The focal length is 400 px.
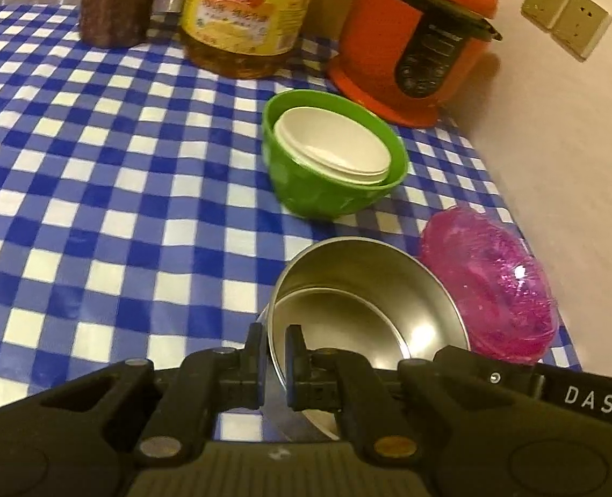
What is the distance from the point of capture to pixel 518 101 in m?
0.543

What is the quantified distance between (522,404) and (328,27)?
728 millimetres

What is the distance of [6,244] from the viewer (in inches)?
10.18

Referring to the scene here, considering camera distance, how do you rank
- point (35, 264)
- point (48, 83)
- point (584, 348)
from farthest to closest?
point (584, 348) → point (48, 83) → point (35, 264)

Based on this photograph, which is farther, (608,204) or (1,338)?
(608,204)

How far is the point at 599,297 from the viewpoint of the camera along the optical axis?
1.325 ft

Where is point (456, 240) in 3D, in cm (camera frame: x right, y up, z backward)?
(16.3, 0.8, -41.2)

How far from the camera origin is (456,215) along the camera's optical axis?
405 mm

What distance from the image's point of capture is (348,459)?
0.060m

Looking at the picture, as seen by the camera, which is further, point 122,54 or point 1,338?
point 122,54

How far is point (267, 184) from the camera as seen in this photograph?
40.5 cm

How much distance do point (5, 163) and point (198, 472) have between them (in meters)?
0.381

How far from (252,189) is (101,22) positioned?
34.1 cm

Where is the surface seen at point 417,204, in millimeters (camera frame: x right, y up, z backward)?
(137, 53, -476)

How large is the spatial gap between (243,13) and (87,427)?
49.1 cm

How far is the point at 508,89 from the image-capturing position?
0.559 m

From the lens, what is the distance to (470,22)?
17.54 inches

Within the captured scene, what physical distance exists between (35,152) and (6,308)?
0.171 metres

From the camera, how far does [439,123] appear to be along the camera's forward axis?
63.9 cm

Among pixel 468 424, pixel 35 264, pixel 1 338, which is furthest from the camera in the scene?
pixel 35 264

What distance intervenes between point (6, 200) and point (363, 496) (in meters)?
0.363

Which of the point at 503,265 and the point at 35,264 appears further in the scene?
the point at 503,265

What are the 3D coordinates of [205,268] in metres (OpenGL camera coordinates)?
(-0.082, -0.016, -0.320)
